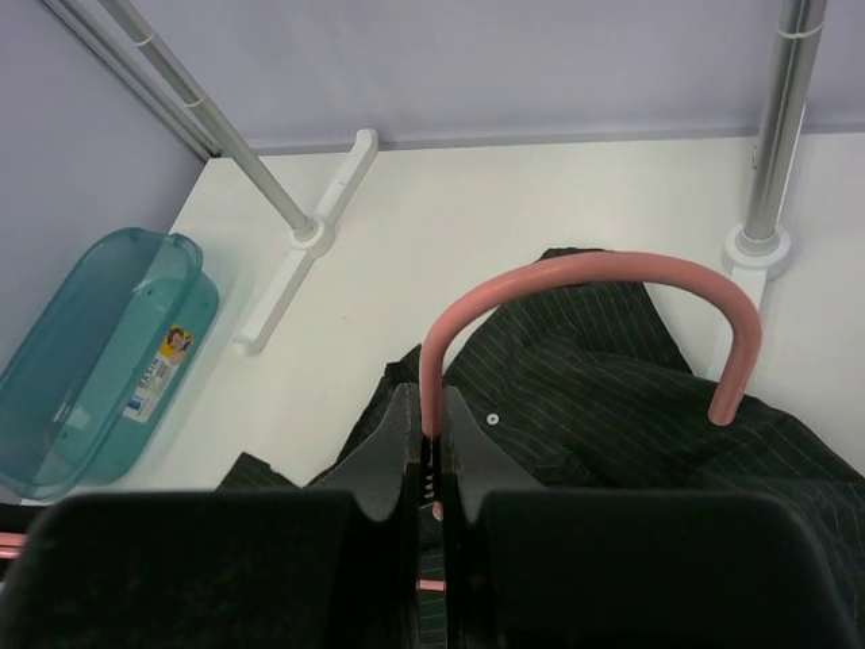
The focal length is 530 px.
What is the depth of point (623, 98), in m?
0.61
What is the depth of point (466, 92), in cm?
67.0
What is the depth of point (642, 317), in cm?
50.2
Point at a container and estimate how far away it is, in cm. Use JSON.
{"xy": [91, 379], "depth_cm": 77.3}
